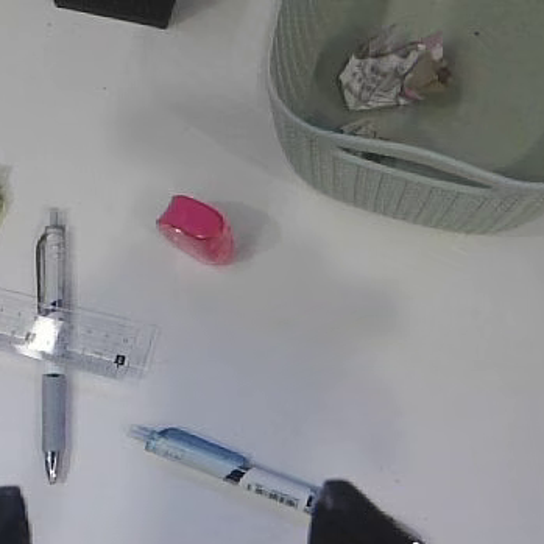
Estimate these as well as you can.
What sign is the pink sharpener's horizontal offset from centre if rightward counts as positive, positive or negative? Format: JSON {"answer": "negative"}
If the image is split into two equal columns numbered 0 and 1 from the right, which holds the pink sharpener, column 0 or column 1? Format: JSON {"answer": "column 1"}
